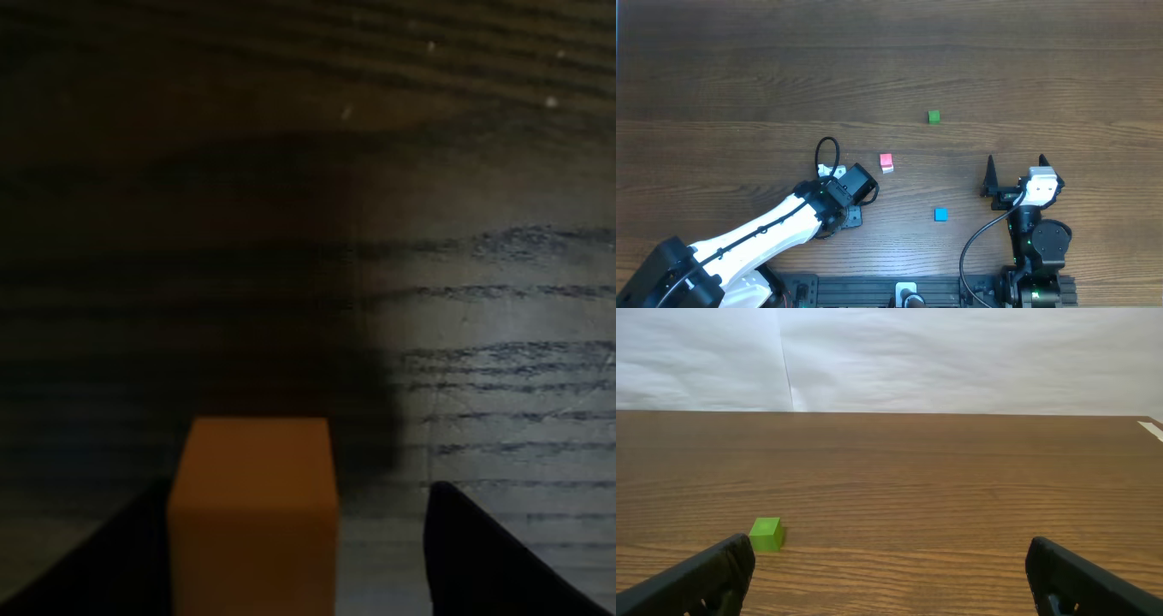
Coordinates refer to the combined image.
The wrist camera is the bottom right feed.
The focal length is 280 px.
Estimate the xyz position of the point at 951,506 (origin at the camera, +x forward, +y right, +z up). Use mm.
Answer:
(367, 82, -55)

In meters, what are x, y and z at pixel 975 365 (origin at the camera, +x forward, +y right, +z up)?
(0.560, 0.172, 0.200)

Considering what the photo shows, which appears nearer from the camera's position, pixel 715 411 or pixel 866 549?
pixel 866 549

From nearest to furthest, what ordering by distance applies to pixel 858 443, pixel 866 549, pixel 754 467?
pixel 866 549, pixel 754 467, pixel 858 443

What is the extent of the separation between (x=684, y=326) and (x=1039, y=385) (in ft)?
2.365

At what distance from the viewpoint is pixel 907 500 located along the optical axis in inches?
14.88

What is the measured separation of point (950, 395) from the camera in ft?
1.956

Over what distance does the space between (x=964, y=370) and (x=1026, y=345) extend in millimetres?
123

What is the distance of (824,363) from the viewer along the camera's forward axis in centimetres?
56.9

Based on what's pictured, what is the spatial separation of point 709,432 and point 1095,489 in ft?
2.206

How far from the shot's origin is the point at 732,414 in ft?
2.004

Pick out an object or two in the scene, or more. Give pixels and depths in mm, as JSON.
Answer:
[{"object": "green cube", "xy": [767, 534], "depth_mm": 292}, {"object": "white backdrop", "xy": [959, 359], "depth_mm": 555}]

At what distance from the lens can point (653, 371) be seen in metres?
0.590

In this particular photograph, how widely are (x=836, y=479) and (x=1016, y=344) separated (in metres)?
0.428

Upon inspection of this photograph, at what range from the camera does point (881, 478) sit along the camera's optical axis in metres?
0.418

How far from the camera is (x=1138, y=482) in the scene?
0.413 m

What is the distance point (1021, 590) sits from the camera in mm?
268

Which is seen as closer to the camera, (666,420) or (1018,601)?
(1018,601)
